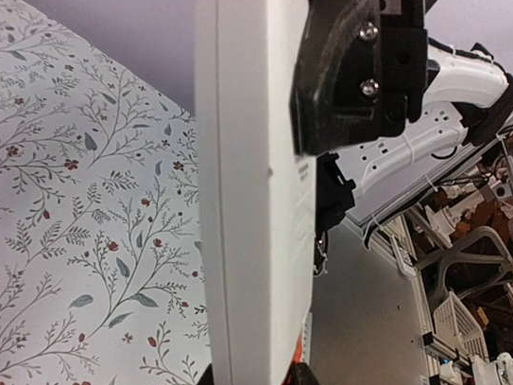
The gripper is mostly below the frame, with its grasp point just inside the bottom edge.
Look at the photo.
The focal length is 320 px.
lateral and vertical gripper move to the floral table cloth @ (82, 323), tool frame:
6 inches left, 4 inches down
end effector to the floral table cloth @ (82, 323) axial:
5 inches
